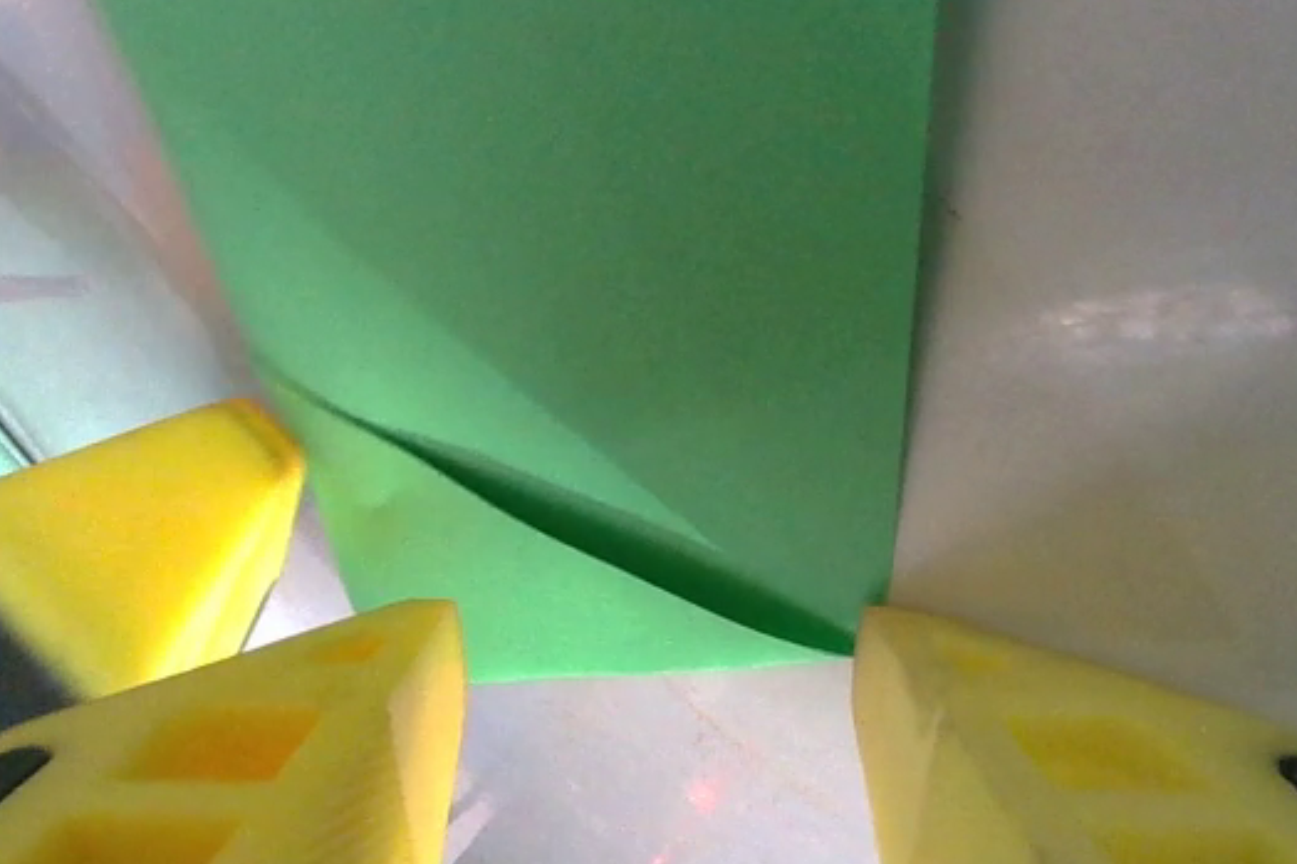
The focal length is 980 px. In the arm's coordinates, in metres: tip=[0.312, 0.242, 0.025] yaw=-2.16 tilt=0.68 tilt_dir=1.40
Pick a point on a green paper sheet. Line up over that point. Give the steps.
Green paper sheet: at (521, 16)
Where the gripper would land: (736, 559)
Offset right in the picture ≈ -0.022 m
Offset up in the picture ≈ 0.054 m
Picture right, in the arm's axes = (cos(yaw), sin(yaw)) = (cos(-2.16), sin(-2.16)) = (-0.556, -0.831)
Picture up, in the arm's axes = (-sin(yaw), cos(yaw)) = (0.831, -0.556)
Move = offset right · picture right + offset up · picture up = -0.022 · (-0.556, -0.831) + 0.054 · (0.831, -0.556) = (0.057, -0.012) m
Target = tip + move = (0.312, 0.242) + (0.057, -0.012) = (0.369, 0.230) m
Distance to move = √(0.057² + (-0.012)²) = 0.058 m
Lined up before the move (within 0.02 m)? 0.058 ≥ 0.02, so no
